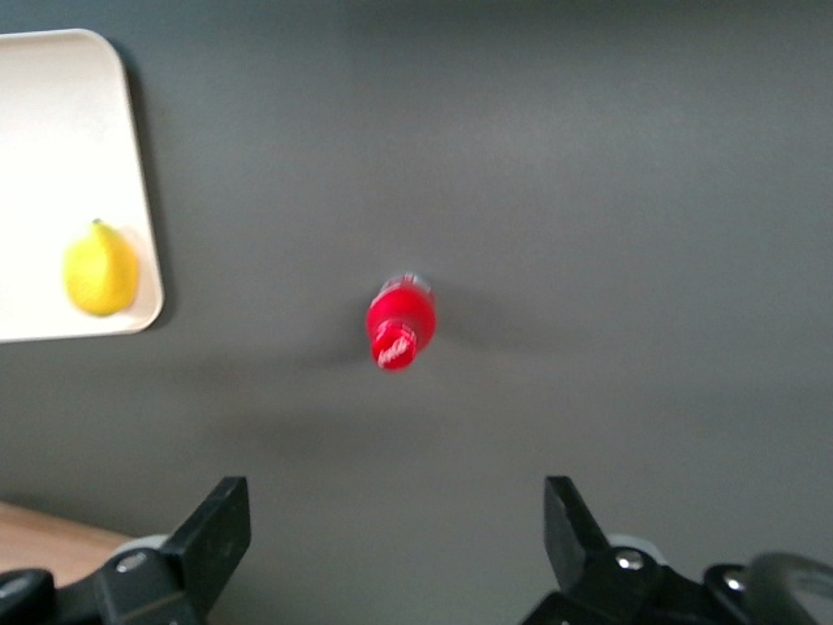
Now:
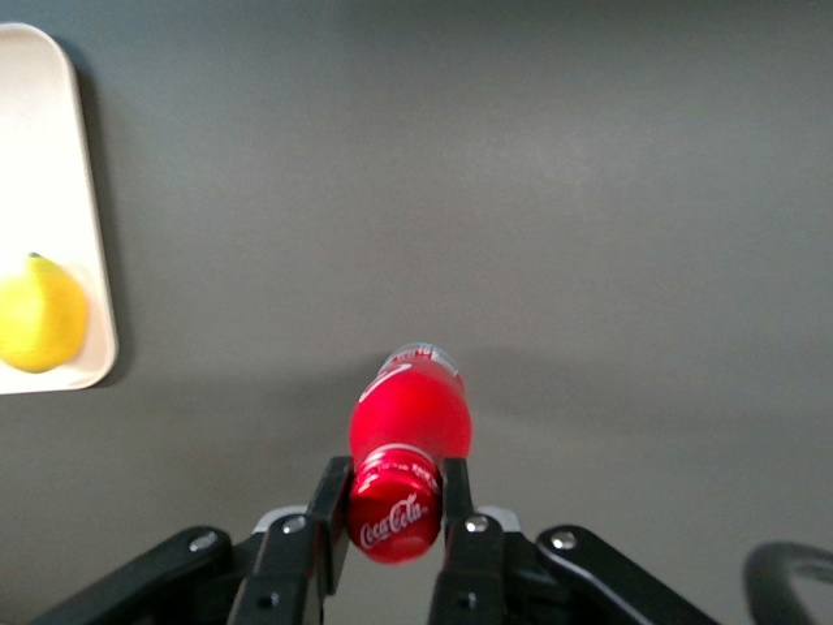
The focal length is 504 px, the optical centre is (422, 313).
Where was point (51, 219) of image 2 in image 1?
[107, 191]
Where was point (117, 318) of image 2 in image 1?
[163, 273]
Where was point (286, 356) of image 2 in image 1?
[302, 303]
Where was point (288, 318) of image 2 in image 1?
[303, 272]
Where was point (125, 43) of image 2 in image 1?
[165, 43]
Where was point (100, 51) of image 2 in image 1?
[144, 50]
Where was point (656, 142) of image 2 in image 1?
[603, 127]
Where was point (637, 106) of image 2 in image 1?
[588, 96]
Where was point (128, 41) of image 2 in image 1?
[167, 41]
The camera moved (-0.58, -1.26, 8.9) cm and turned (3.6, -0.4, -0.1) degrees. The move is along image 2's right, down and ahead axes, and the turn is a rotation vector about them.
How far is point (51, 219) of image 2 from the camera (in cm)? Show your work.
Same point in image 1: (107, 191)
Lens distortion: small
Corrected for the turn = (107, 191) rotated by (-3.6, 0.4, 0.1) degrees = (116, 224)
Disparity in x = 116 - 51 = 65 px
Pixels from centre = 116 - 422 = -306 px
Depth = (focal length * move right - pixels from centre * move ahead) / disparity = (504 * (-0.58) - (-306) * 8.9) / 65 = (-292.32 - (-2723.4)) / 65 = 2431.08 / 65 = 37.4 cm
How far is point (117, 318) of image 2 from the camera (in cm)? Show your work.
Same point in image 1: (163, 273)
Lens distortion: small
Corrected for the turn = (163, 273) rotated by (-3.6, 0.4, 0.1) degrees = (168, 304)
Disparity in x = 168 - 117 = 51 px
Pixels from centre = 168 - 422 = -254 px
Depth = (focal length * move right - pixels from centre * move ahead) / disparity = (504 * (-0.58) - (-254) * 8.9) / 51 = (-292.32 - (-2260.6)) / 51 = 1968.28 / 51 = 38.6 cm
